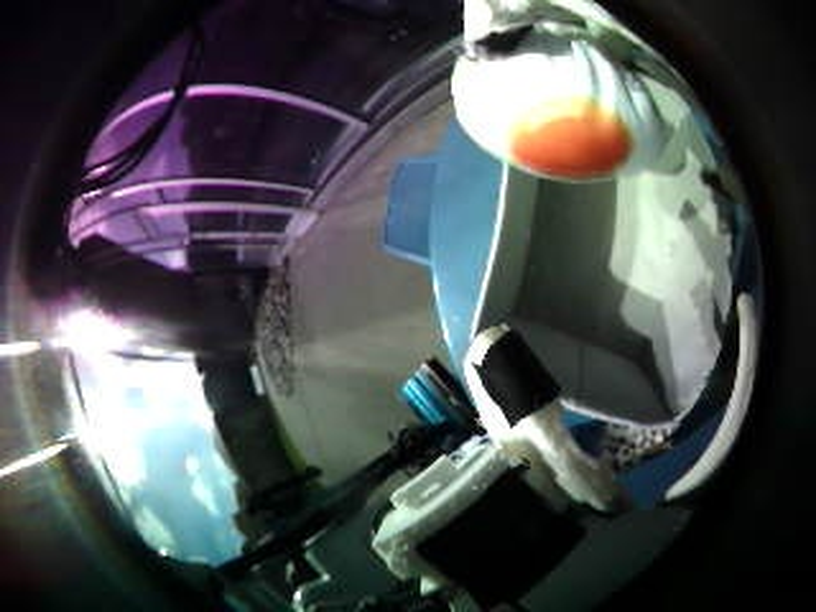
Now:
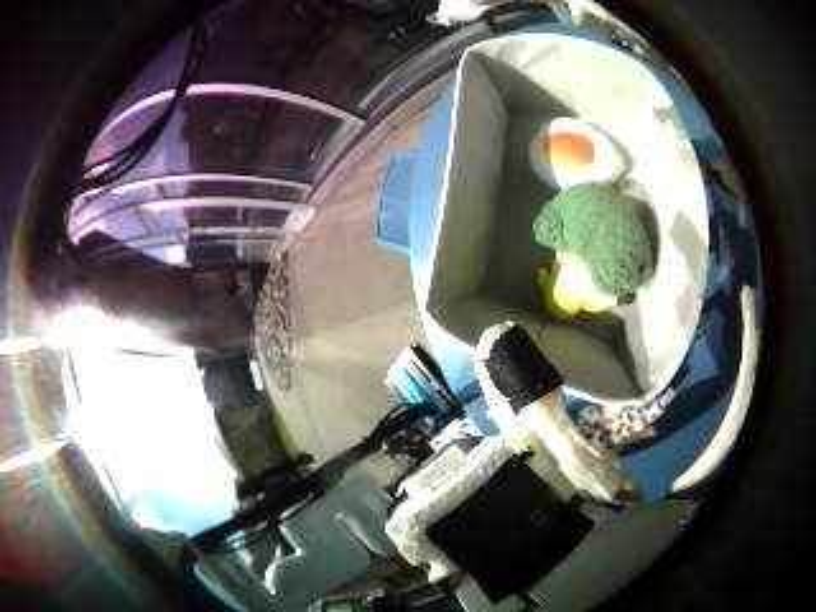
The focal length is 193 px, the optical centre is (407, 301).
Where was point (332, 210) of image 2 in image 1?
[334, 215]
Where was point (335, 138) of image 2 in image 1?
[338, 142]
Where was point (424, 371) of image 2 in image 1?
[442, 386]
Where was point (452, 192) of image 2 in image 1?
[506, 211]
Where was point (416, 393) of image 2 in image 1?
[433, 409]
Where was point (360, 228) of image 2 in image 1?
[364, 233]
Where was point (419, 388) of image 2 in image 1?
[436, 404]
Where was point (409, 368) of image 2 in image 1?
[425, 383]
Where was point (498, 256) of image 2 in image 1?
[531, 273]
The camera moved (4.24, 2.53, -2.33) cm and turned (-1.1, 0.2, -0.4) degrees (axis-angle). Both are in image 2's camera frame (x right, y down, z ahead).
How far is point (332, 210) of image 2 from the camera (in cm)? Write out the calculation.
Match in image 1: (334, 215)
Lens distortion: too large to triangulate
Depth ≈ 209.3 cm
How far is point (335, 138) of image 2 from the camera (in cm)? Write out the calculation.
Match in image 1: (338, 142)
Lens distortion: too large to triangulate
Depth ≈ 144.9 cm
